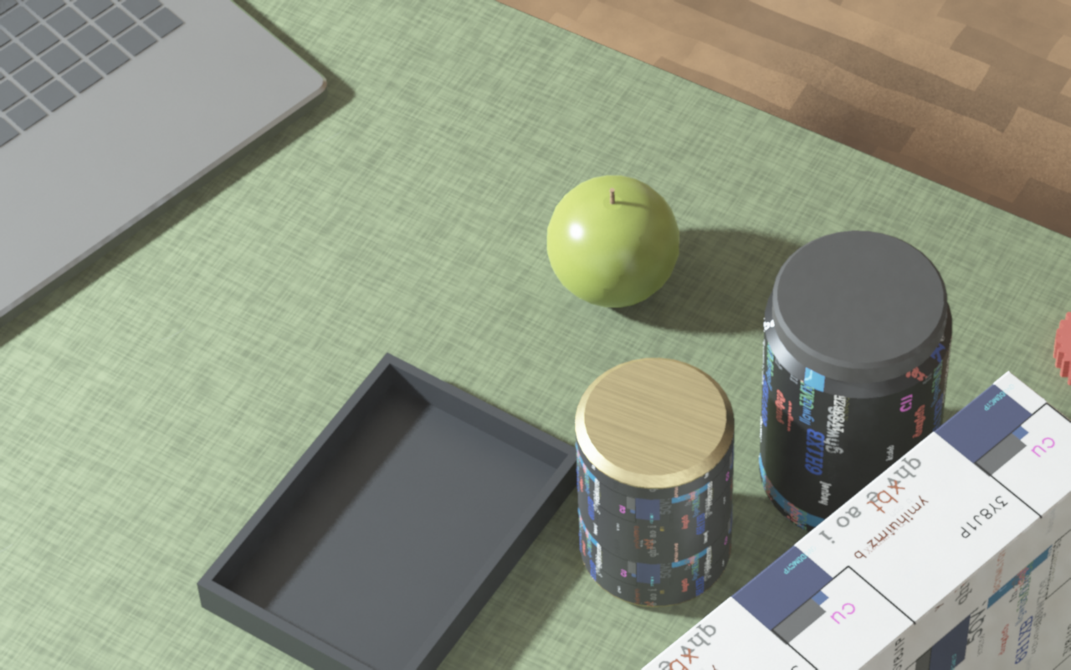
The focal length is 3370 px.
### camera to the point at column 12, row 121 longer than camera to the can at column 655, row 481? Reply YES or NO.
YES

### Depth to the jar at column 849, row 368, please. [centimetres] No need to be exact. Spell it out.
One hundred fifty-four centimetres

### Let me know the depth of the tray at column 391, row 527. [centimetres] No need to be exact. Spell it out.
One hundred sixty-six centimetres

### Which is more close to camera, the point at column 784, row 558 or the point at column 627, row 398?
The point at column 784, row 558

